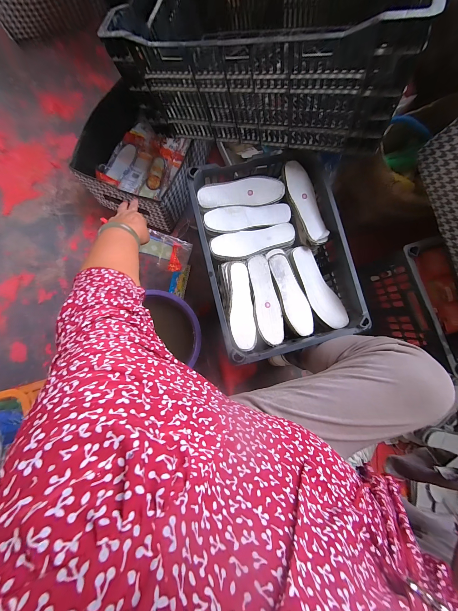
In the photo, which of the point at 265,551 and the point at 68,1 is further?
the point at 68,1

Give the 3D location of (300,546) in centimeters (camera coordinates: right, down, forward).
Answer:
(4.8, 16.0, 15.4)

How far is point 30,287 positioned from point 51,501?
884 millimetres

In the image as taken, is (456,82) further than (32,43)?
No

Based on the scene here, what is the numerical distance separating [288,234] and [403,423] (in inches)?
18.33

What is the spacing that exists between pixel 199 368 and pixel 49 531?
67.3cm

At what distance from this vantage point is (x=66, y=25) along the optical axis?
2.754 feet

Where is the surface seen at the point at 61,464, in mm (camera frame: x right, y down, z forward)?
(-89, 84, 122)

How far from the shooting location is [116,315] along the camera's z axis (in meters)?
0.256

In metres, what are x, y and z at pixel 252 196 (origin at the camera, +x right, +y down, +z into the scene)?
(0.062, -0.291, 0.601)

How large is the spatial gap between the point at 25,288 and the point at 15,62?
0.917 meters

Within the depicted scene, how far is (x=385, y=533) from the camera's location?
211 mm

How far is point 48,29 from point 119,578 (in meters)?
1.520

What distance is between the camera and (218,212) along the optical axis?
0.597 meters

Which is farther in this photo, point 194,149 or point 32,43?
point 32,43

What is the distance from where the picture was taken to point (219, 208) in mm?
599

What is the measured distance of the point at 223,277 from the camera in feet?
1.987

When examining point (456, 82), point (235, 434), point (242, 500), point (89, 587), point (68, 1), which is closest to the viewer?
point (89, 587)

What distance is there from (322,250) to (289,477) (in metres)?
0.580

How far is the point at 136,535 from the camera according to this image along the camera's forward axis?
0.353 ft

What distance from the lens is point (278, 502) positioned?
0.581ft

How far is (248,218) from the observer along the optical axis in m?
0.609

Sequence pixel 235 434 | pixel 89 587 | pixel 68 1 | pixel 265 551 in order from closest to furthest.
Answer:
pixel 89 587, pixel 265 551, pixel 235 434, pixel 68 1
